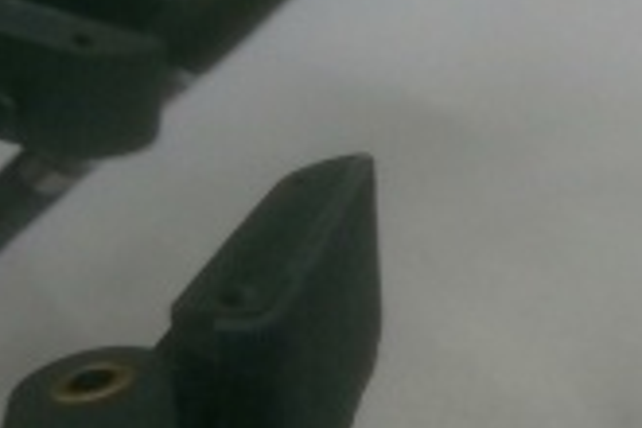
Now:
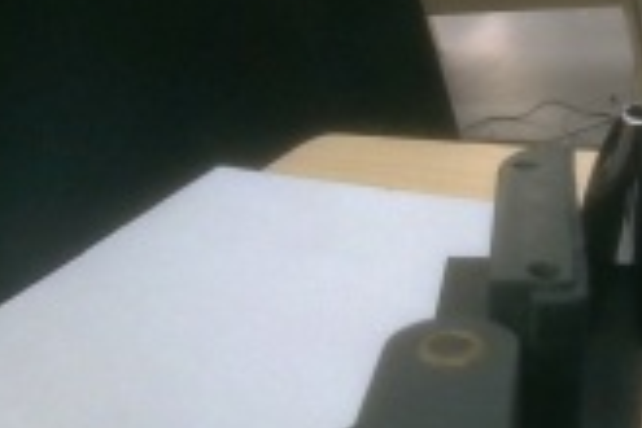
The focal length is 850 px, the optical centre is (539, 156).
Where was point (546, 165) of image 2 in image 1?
moved
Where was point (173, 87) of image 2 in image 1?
out of view
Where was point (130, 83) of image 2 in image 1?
out of view
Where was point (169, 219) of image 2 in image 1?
out of view
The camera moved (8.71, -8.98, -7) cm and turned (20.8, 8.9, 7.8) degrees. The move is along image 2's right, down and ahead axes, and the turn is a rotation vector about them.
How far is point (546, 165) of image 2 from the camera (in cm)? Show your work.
Match in image 1: it moved, so can't triangulate
Depth by eye ~ 10.3 cm
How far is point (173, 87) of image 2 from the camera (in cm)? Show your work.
Match in image 1: out of view, so can't triangulate
Depth by eye ~ 139.9 cm
